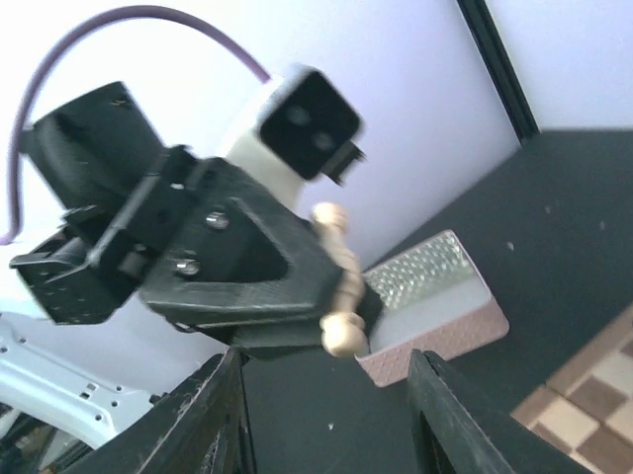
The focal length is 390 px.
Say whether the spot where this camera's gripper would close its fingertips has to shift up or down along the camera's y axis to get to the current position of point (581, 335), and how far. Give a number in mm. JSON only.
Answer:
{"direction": "down", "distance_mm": 60}

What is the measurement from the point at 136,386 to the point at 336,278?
2.539 ft

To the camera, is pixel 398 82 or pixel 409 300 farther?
pixel 398 82

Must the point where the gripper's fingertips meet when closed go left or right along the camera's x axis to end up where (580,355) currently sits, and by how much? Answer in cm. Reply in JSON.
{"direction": "right", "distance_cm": 22.6}

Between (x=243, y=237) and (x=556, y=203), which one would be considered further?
(x=556, y=203)

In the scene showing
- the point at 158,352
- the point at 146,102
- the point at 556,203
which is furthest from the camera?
the point at 158,352

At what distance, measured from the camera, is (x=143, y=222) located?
154mm

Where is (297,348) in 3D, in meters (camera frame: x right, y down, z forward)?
(-0.006, 0.043, 0.150)

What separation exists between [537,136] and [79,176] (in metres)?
0.773

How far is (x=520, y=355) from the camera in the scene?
0.389 metres

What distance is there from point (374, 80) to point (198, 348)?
1.986ft

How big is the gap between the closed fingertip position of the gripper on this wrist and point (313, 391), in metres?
0.471

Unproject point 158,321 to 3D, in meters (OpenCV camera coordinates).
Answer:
(-0.287, 0.156, 0.720)

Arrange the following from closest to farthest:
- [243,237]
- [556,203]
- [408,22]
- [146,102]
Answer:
[243,237]
[556,203]
[146,102]
[408,22]

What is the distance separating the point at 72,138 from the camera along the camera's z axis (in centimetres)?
18.6

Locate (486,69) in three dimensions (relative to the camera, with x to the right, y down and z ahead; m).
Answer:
(0.338, -0.328, 0.747)

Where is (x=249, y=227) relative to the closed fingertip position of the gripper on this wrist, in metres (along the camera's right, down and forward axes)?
(-0.028, -0.037, 0.060)

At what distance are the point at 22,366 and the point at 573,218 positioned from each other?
0.654m

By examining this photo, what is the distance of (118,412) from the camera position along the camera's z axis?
39.5 centimetres

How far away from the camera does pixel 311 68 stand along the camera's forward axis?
0.172 metres

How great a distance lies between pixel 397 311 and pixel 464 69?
0.494 metres

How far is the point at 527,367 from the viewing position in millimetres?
375

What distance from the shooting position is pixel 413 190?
0.775m

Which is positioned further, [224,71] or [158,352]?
[158,352]

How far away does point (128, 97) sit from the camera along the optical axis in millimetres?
206

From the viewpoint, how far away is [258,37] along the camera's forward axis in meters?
0.637
